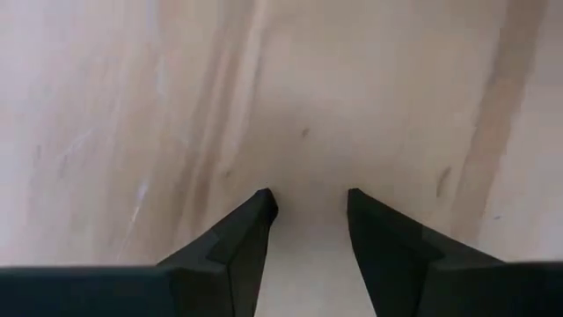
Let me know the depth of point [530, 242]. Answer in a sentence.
Relative to the camera, point [530, 242] sits at a depth of 105mm.
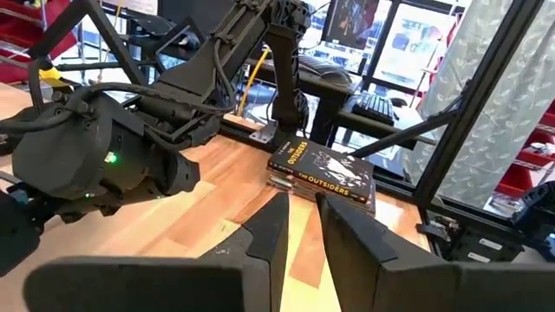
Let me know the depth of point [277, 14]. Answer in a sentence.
Relative to the camera, point [277, 14] sits at a depth of 390mm.
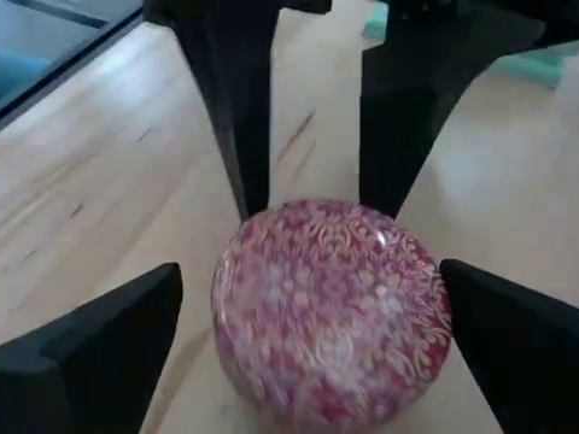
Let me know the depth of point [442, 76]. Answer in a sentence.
Relative to the camera, point [442, 76] sits at a depth of 127mm.
